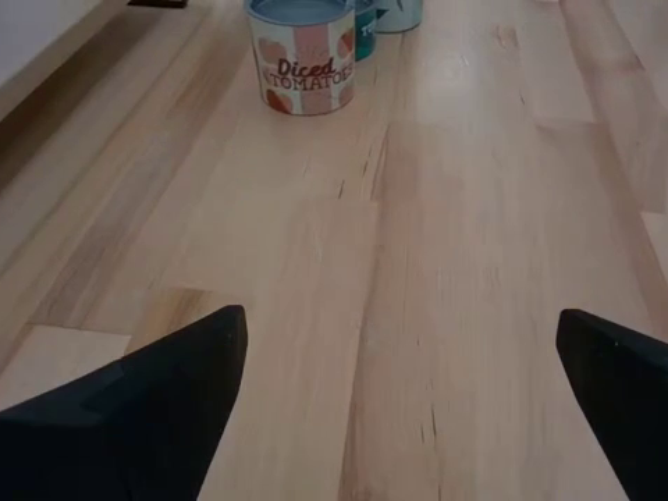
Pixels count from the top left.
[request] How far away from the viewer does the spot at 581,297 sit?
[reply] approximately 19.7 cm
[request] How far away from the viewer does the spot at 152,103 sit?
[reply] approximately 30.3 cm
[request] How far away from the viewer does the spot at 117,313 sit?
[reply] approximately 20.1 cm
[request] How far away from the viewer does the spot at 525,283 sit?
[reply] approximately 20.3 cm
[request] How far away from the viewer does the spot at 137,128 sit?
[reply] approximately 28.5 cm
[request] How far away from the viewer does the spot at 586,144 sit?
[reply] approximately 26.7 cm
